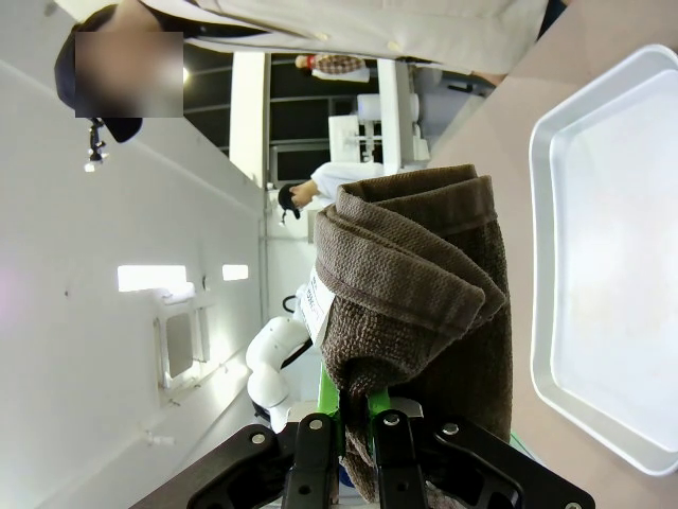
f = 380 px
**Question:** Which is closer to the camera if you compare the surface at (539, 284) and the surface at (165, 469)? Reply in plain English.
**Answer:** The surface at (539, 284) is the nearer one.

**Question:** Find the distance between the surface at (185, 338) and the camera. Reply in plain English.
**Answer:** I'd estimate 3.20 meters.

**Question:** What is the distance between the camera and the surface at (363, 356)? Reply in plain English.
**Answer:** I'd estimate 0.12 meters.

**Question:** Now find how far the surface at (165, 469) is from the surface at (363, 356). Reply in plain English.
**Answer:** Around 3.12 meters, point to point.

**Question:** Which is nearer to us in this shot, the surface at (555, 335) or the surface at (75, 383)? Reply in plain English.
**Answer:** The surface at (555, 335) is closer to the camera.

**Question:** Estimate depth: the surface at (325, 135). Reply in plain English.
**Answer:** Estimated at 6.05 meters.

